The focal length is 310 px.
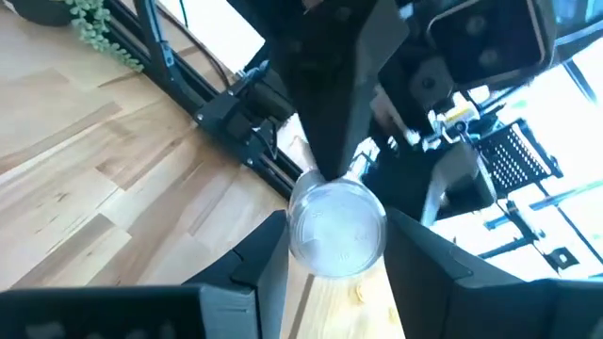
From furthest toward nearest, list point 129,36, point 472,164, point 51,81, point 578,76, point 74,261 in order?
point 578,76
point 129,36
point 51,81
point 74,261
point 472,164

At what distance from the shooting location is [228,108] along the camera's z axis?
19.88 inches

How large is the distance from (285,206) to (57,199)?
0.320 metres

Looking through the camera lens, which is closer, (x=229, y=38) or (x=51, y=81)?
(x=51, y=81)

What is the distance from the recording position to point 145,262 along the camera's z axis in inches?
13.54

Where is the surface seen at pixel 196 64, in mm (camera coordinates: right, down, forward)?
(-212, -199, 579)

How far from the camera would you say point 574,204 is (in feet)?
11.951

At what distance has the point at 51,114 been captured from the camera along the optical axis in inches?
14.06

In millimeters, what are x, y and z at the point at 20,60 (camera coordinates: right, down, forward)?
(-346, -130, 364)

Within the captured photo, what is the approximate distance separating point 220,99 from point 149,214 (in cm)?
23.5

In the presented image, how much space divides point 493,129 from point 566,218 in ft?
9.507

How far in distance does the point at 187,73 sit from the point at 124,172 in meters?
0.220

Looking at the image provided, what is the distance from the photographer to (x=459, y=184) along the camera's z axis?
0.172 m

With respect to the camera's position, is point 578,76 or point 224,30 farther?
point 578,76

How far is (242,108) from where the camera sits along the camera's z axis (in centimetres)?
48.9

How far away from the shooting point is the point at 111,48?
449 millimetres

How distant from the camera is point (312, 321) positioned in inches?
10.89

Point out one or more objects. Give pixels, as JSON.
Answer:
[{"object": "clear bottle", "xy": [336, 227]}]
